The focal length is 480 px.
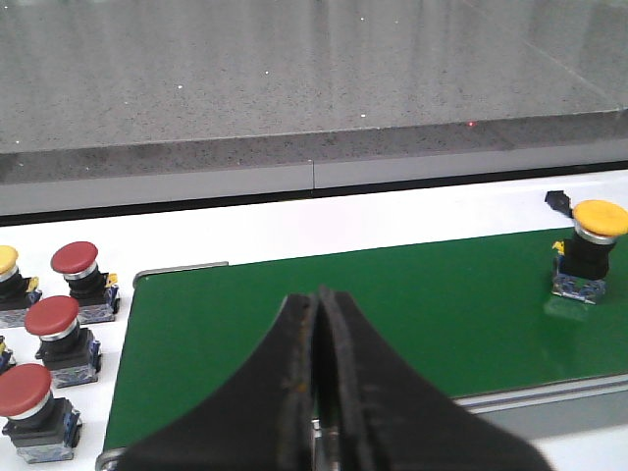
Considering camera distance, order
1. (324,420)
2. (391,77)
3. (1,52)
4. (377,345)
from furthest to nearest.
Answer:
(1,52) > (391,77) > (324,420) > (377,345)

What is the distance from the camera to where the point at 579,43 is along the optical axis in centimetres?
78.1

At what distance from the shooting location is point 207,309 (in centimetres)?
37.7

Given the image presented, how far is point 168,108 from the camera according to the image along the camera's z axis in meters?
0.601

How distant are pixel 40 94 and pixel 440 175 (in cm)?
53.2

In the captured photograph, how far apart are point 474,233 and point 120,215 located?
0.421 meters

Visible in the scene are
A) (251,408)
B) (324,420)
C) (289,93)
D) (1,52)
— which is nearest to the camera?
(251,408)

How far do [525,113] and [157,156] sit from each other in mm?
433

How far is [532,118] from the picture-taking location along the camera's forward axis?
0.572m

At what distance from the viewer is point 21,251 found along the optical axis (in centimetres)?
53.4

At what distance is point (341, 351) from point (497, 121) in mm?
546

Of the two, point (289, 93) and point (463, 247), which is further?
point (289, 93)

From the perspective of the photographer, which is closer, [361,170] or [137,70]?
[361,170]

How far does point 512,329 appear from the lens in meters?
0.356

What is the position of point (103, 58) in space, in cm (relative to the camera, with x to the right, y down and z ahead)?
(-32.4, -23.8, 74.4)

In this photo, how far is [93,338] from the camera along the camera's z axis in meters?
0.408

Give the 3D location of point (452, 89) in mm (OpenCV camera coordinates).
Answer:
(181, -163, 636)

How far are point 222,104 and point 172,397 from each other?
38.9cm

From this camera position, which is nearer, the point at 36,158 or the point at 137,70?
the point at 36,158

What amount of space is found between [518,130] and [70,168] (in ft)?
1.710

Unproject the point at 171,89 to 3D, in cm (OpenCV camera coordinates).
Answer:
(-19.2, -16.5, 64.5)

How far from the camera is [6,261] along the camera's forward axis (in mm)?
416

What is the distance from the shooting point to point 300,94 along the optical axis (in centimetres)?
63.0
